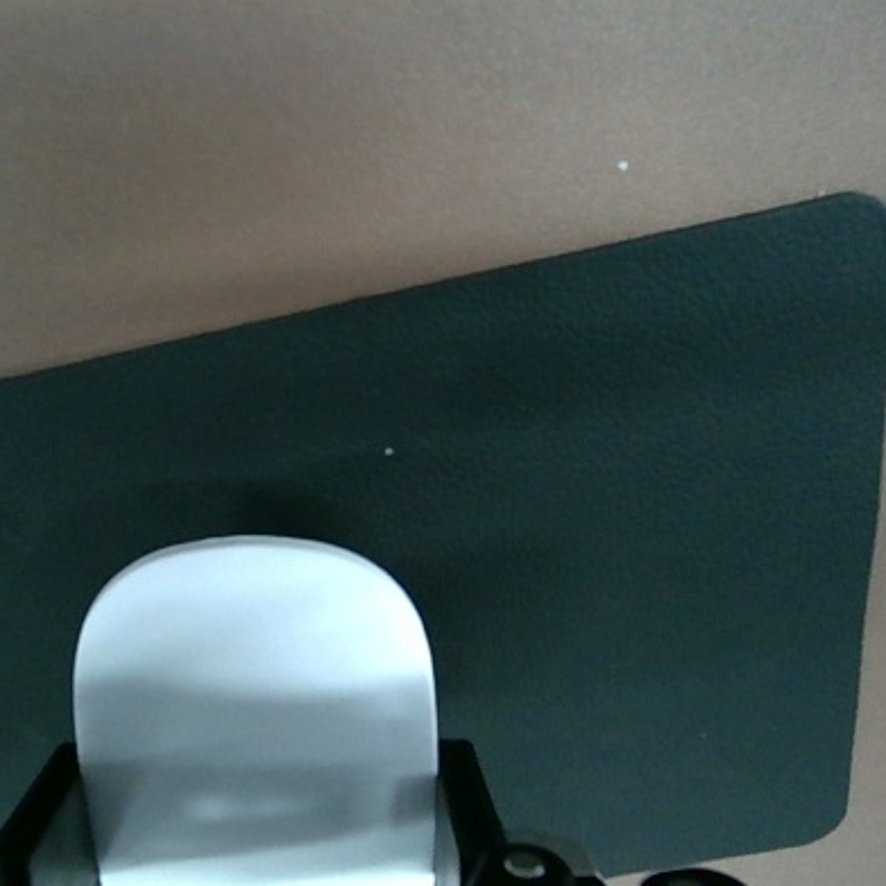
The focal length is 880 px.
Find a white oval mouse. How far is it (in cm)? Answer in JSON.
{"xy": [257, 687], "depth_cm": 14.3}
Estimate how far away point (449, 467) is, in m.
0.163
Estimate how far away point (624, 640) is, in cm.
18.4
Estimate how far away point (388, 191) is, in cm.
13.9
